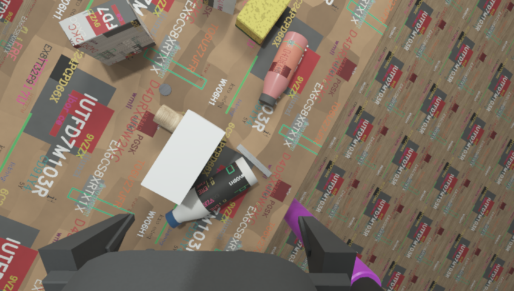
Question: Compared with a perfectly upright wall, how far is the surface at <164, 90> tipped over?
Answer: Roughly 90 degrees.

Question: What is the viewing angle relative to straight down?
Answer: Roughly 12 degrees.

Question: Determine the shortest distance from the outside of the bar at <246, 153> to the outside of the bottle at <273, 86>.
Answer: Roughly 8.6 cm.

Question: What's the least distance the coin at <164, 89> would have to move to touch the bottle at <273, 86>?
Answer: Roughly 15.3 cm.

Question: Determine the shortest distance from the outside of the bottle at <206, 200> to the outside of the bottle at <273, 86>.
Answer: Roughly 10.5 cm.

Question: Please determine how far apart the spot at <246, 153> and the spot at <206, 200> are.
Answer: Roughly 11.2 cm.

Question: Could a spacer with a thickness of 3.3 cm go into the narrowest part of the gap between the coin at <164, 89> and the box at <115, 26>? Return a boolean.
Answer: True

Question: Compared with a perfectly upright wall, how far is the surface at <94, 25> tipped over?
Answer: Roughly 90 degrees.

